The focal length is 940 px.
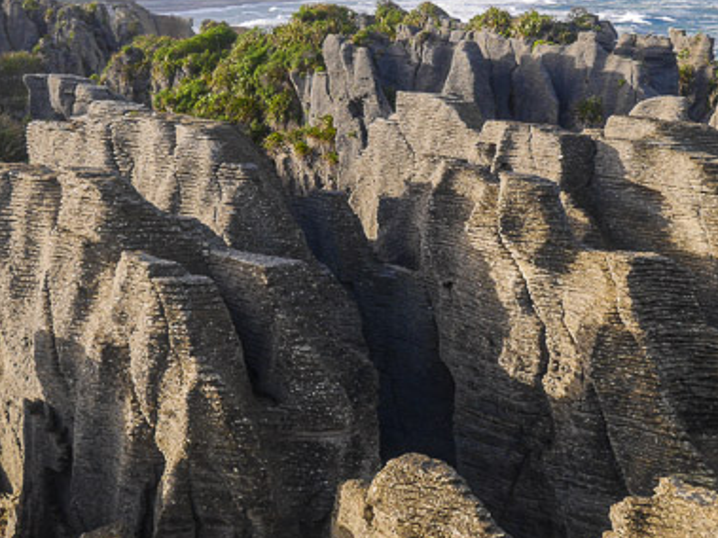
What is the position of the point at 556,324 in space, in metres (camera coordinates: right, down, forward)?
(2.55, 0.72, 12.05)

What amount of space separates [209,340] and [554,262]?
14.6ft

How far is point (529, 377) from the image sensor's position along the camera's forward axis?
1250 cm

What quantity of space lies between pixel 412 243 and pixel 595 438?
6185mm

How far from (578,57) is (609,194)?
943 inches

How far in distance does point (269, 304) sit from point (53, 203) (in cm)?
412

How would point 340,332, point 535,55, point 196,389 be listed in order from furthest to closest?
point 535,55 > point 340,332 > point 196,389

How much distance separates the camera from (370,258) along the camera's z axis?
15.9m

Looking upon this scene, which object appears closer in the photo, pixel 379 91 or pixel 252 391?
pixel 252 391

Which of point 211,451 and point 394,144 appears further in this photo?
point 394,144

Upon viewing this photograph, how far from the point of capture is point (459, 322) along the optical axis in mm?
13725

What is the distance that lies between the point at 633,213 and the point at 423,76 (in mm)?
25788

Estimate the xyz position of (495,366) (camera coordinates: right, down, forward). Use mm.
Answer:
(1900, 1356, 13035)

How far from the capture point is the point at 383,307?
15313mm

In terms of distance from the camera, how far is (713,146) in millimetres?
15120

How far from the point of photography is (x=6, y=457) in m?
15.1

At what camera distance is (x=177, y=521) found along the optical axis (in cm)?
1186

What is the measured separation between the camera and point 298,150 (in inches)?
1421

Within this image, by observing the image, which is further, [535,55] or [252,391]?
[535,55]

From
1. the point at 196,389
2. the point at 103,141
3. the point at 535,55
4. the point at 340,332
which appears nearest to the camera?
the point at 196,389

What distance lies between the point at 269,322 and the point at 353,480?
2.32 meters

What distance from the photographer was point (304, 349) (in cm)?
1181

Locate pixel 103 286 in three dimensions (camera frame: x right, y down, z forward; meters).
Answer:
(-3.42, 0.24, 13.00)
